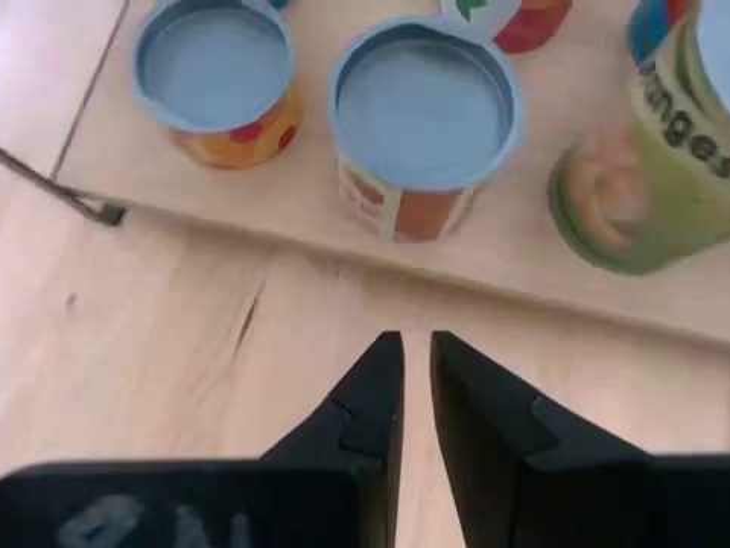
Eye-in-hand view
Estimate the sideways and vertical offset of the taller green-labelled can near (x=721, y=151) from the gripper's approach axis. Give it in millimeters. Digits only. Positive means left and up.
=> -77, 41
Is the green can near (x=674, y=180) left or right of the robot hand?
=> right
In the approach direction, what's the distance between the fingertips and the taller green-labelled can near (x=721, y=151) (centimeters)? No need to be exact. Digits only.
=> 3
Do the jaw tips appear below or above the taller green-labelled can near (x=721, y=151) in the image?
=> below
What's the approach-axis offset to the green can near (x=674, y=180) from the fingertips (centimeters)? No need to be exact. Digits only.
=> 5
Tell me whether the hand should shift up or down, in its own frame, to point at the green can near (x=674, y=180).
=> up
